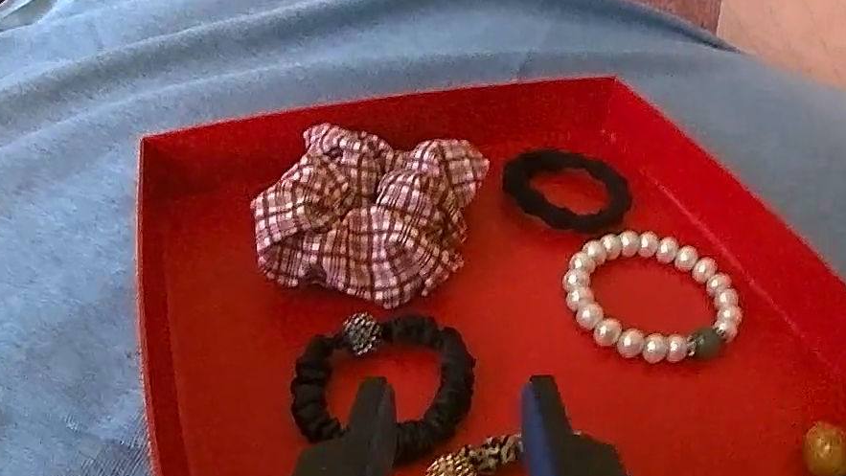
Does a 5 cm opening suffice to grasp the plaid scrunchie near x=366, y=217 across its width? True or false?
Answer: False
Please give distance of the black beaded scrunchie near x=531, y=166 from the plaid scrunchie near x=366, y=217.
Answer: Straight line: 10 cm.
How far from the camera would you say the black beaded scrunchie near x=531, y=166 is?
Answer: I'd estimate 27 cm.
how far away is the plaid scrunchie near x=366, y=217 from the camera in this shot
Answer: It's 20 cm away.
